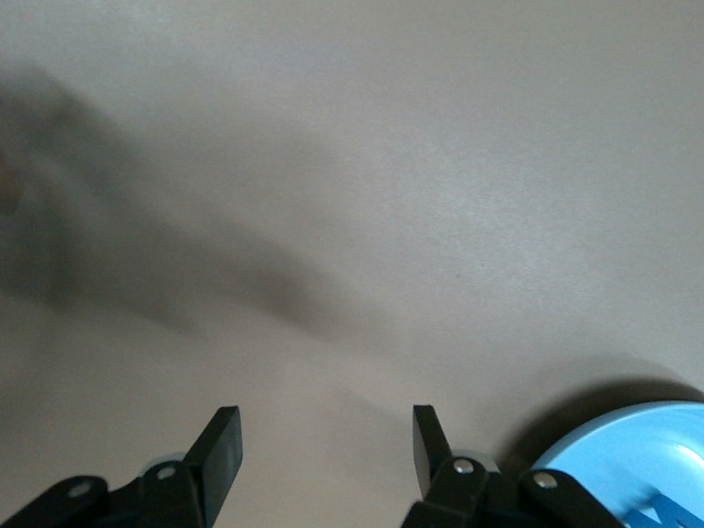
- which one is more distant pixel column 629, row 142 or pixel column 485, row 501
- Pixel column 629, row 142
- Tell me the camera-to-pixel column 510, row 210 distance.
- Roughly 23.6 centimetres
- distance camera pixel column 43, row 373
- Roughly 24.1 centimetres
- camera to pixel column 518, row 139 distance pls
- Roughly 22.9 centimetres
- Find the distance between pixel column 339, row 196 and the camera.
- Roughly 23.0 centimetres
